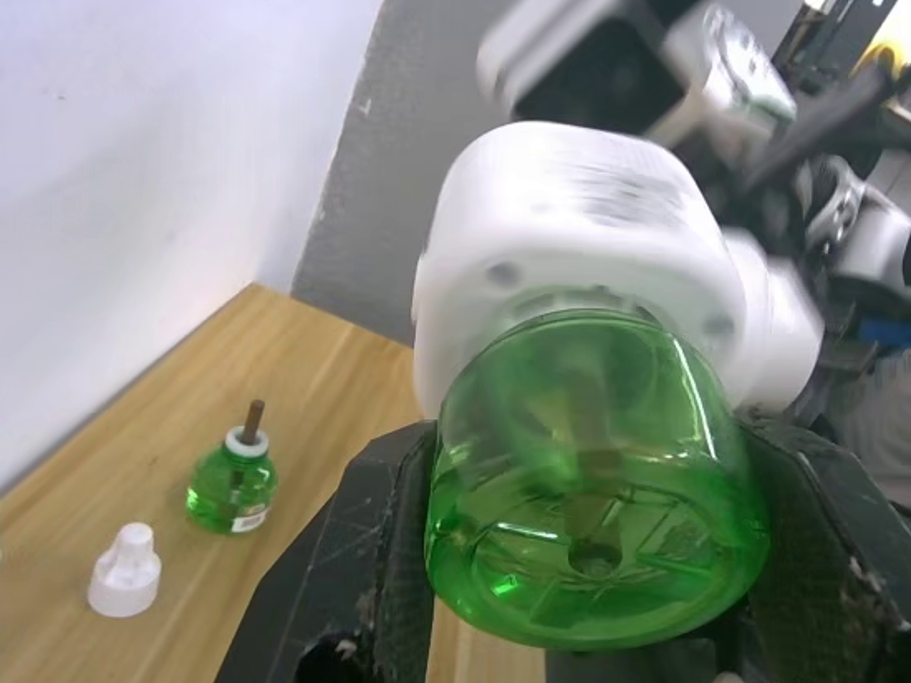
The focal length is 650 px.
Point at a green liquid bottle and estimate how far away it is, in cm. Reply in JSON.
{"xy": [587, 488], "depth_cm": 7.3}
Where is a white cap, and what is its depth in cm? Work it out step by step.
Pixel: (123, 572)
Endpoints: (115, 617), (139, 522)
Apparent size = sqrt((139 - 115)**2 + (617 - 522)**2) = 98 px
Real size ~ 4.3 cm
Distance = focal length * real size / apparent size = 650 * 4.3 / 98 = 28.5 cm
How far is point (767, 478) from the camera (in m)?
0.080
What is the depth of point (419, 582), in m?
0.078
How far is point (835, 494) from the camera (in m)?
0.069
